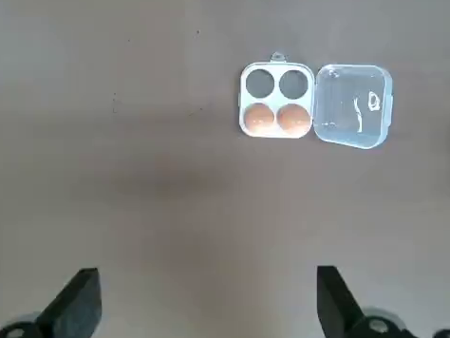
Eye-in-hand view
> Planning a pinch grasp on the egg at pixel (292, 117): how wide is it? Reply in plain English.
Somewhere near 5.0 cm.
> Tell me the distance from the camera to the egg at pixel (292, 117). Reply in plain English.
It's about 51.1 cm away.
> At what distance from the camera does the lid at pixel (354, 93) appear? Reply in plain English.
The camera is 49.6 cm from the lid at pixel (354, 93).
